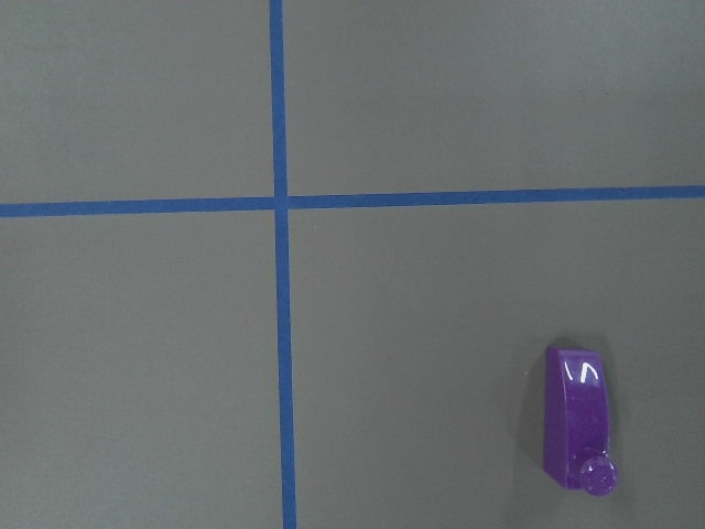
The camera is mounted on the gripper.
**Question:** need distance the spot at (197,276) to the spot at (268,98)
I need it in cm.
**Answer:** 14.8

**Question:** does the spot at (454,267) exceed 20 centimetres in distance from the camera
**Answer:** yes

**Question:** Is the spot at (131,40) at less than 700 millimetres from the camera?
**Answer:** yes

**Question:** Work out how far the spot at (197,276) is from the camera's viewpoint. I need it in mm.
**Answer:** 392

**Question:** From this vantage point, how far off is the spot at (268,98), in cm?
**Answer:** 39.9

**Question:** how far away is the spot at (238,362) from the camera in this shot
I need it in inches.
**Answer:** 15.4

